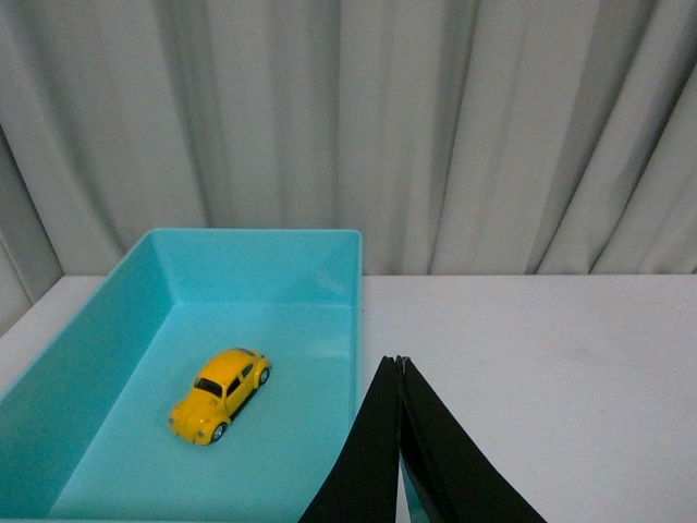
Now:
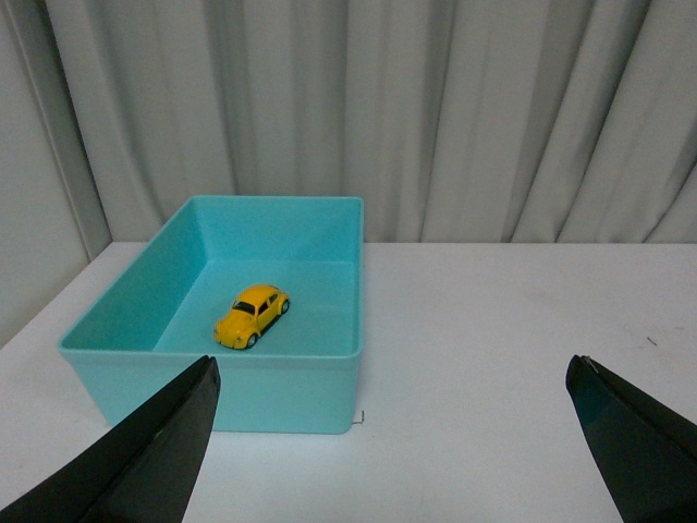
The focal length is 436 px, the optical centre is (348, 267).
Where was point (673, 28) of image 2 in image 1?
out of view
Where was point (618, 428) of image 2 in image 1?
on the gripper
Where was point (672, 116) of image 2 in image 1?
out of view
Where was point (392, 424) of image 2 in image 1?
hidden
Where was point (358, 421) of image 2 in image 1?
hidden
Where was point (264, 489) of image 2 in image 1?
out of view
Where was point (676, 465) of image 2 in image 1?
on the gripper
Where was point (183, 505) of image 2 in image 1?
on the gripper
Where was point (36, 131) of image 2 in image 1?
out of view
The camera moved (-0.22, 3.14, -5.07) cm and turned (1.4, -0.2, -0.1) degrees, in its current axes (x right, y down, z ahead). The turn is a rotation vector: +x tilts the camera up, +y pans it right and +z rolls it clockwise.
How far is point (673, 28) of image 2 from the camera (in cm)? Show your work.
Same point in image 1: out of view, so can't triangulate
Depth by eye ≈ 49.6 cm
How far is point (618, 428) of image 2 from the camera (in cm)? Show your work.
Same point in image 1: it moves with the camera, so can't triangulate
Depth by eye ≈ 8.5 cm
